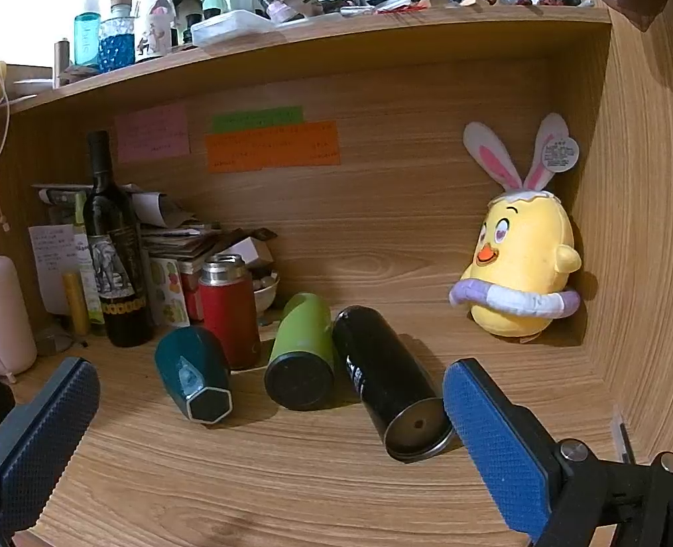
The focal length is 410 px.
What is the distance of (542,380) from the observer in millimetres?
392

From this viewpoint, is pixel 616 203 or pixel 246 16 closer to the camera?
pixel 246 16

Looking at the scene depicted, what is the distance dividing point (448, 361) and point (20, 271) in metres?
0.62

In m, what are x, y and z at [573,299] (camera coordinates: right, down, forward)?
(0.273, 0.033, 0.411)

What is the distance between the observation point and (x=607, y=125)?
33.8 centimetres

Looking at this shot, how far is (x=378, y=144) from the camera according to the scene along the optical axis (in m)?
0.56

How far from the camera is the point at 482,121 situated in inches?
20.65

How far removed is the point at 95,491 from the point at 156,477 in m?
0.06

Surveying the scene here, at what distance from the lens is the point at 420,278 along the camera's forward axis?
61.7cm

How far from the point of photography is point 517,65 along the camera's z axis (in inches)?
19.06

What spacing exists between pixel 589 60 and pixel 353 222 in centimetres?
40.3

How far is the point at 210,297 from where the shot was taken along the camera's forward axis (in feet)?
1.42

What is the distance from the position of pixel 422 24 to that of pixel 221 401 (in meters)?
0.39

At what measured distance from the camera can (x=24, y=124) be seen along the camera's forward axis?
0.47 metres

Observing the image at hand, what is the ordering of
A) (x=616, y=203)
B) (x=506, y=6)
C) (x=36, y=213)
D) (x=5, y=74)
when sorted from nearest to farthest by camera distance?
(x=506, y=6)
(x=616, y=203)
(x=5, y=74)
(x=36, y=213)

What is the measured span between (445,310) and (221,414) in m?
0.36

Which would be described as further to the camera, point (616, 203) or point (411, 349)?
point (411, 349)

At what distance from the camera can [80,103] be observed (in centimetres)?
44.3

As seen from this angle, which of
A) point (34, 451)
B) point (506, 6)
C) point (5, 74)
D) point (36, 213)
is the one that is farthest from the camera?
point (36, 213)

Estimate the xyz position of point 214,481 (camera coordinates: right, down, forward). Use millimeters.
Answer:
(-91, 169, 288)

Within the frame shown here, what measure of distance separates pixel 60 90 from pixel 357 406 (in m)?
0.50

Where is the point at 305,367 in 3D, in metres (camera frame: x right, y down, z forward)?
(-0.027, 0.087, 0.369)

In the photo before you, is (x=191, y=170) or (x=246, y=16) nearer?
(x=246, y=16)
